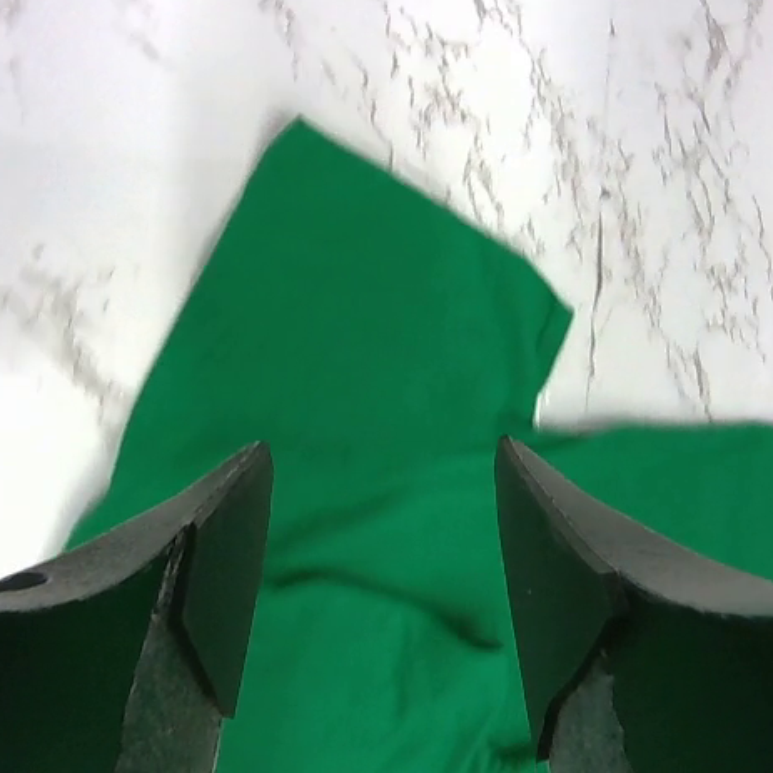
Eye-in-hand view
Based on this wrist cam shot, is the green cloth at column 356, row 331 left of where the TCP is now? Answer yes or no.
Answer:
Yes
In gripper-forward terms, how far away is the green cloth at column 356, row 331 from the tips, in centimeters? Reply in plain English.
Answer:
The forward offset of the green cloth at column 356, row 331 from the gripper's fingertips along the approach axis is 12.4 centimeters.
